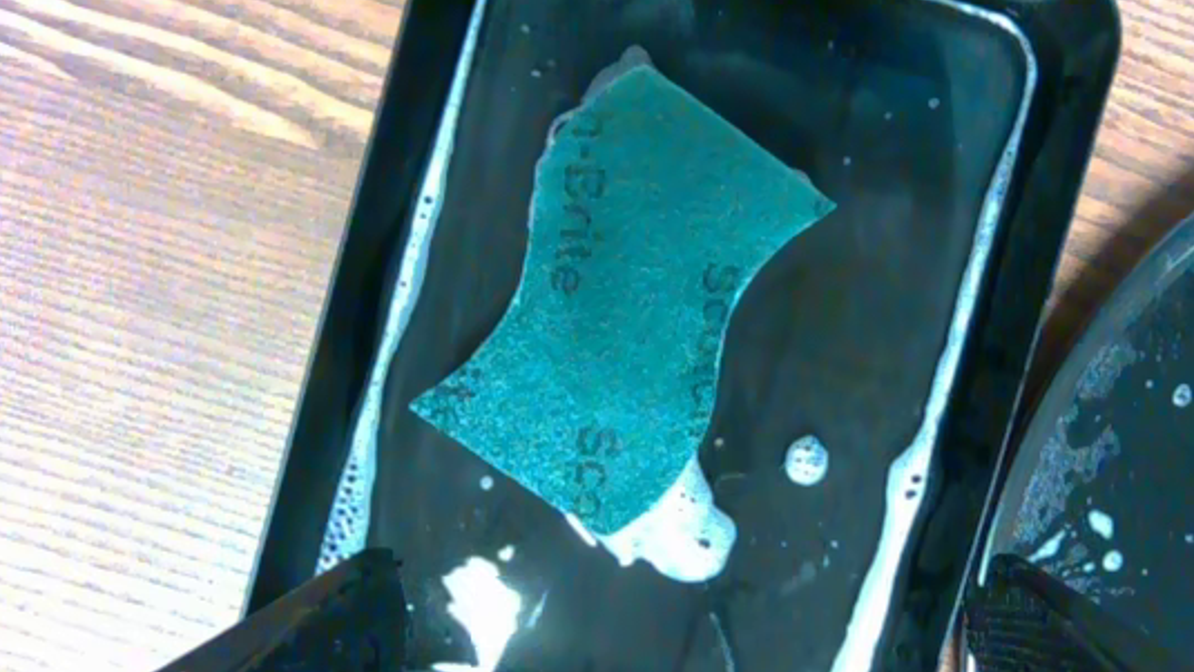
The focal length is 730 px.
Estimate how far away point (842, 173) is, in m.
0.232
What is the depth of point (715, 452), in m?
0.231
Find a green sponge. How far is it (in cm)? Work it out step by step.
Pixel: (630, 300)
Edges: (528, 487), (718, 117)
Apparent size = √((718 − 528)² + (487 − 117)²) = 416 px
True size ≈ 11.5 cm
Distance from the camera = focal length × true size ÷ apparent size = 730 × 11.5 ÷ 416 = 20.2 cm
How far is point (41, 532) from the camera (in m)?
0.222
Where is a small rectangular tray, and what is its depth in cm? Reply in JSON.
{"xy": [909, 224], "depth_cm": 23.4}
